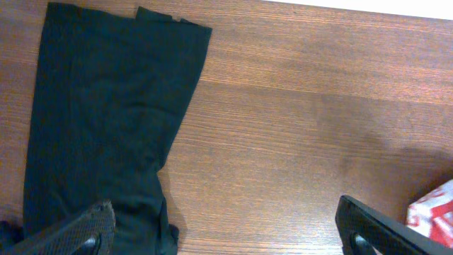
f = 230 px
- Camera view: the long black garment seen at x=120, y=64 left or right of the gripper?
- Left
- How far must the end effector move forward until its tips are level with the long black garment (m)? No need to be exact.
- 0.30 m
